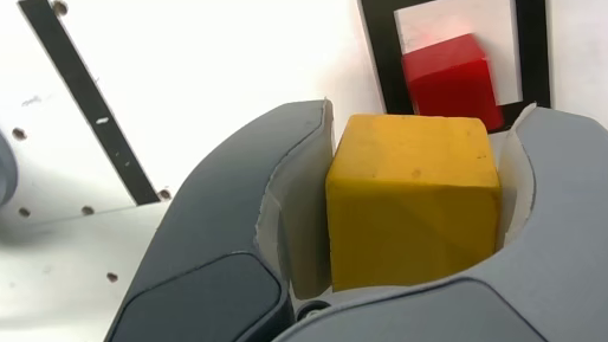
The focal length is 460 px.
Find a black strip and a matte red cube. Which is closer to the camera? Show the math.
Black strip: at (49, 30), depth: about 27.1 cm
Matte red cube: at (448, 79), depth: about 23.2 cm
Comparison: 23.2 < 27.1
Closer to the camera: matte red cube
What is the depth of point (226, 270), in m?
0.07
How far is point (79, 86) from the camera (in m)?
0.29
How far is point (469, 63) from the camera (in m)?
0.23
